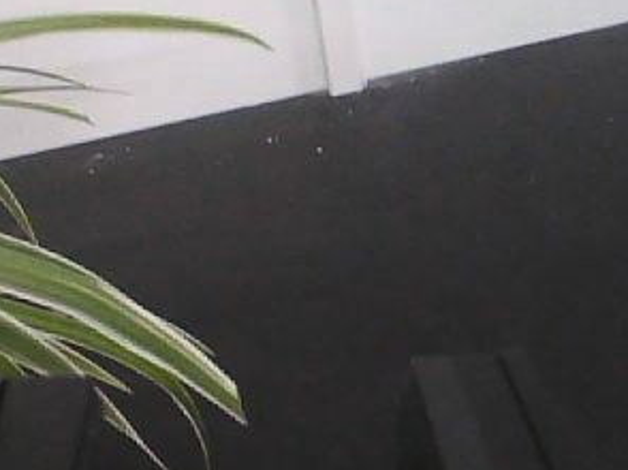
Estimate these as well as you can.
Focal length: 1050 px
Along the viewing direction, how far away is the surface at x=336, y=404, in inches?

Approximately 21.0 in.

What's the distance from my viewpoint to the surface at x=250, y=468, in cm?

Approximately 50.6 cm.

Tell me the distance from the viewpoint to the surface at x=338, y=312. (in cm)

Approximately 58.9 cm.

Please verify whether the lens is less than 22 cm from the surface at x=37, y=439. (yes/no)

Yes.

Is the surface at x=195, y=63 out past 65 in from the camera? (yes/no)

No.

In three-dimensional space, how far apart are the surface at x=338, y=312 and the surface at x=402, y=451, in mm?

Approximately 472 mm.

